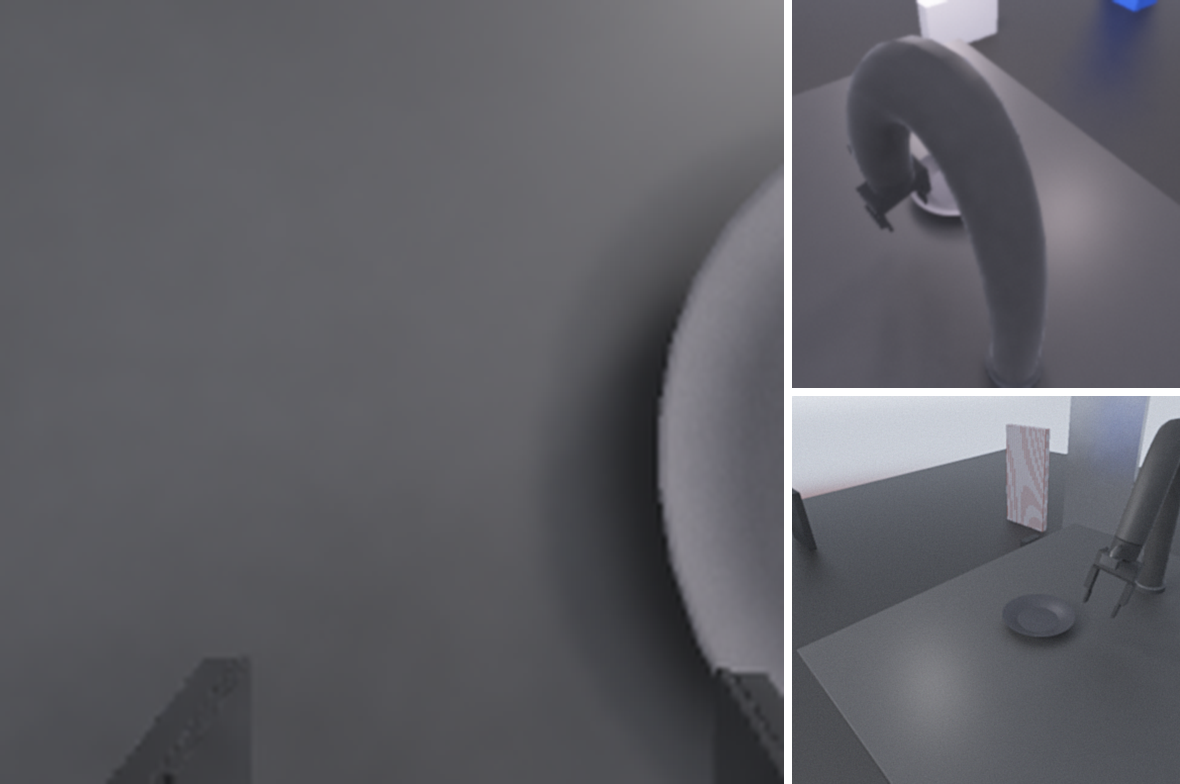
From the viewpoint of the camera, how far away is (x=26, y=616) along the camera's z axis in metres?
0.207

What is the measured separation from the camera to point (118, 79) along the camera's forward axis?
223 mm

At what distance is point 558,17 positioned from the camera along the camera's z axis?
0.232 metres

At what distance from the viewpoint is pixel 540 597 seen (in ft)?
0.699

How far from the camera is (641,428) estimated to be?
220 millimetres
